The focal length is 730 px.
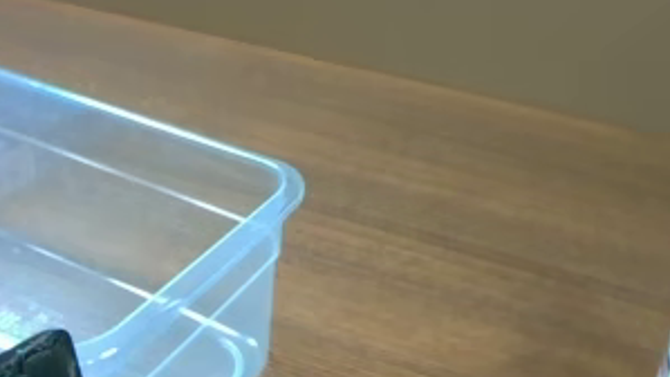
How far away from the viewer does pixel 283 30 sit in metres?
0.676

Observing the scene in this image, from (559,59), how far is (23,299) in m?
0.420

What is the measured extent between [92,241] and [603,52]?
401 millimetres

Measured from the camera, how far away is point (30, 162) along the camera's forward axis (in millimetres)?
403

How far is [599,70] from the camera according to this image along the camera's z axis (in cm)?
57.4

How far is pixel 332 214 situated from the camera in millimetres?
467

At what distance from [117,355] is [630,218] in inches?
14.16

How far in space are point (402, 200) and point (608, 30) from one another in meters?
0.233

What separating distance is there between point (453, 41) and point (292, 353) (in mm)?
343

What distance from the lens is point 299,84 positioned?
630mm

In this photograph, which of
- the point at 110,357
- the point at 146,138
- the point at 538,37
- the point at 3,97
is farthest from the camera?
the point at 538,37

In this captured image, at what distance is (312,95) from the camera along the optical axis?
610 millimetres

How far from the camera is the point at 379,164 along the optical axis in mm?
522

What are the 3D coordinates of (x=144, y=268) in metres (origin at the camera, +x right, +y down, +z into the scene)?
(-0.095, 0.039, 0.399)

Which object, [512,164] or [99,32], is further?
[99,32]

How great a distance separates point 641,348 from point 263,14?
451 mm

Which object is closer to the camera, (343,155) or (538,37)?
(343,155)

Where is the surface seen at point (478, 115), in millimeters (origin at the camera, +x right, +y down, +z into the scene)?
(121, -61, 597)

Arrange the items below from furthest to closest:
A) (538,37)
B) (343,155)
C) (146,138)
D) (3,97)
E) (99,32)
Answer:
(99,32)
(538,37)
(343,155)
(3,97)
(146,138)

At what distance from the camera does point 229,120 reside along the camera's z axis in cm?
56.7

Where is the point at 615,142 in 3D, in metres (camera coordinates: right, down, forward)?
(0.228, -0.036, 0.567)

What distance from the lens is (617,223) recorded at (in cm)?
46.9

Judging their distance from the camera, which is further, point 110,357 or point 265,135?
point 265,135
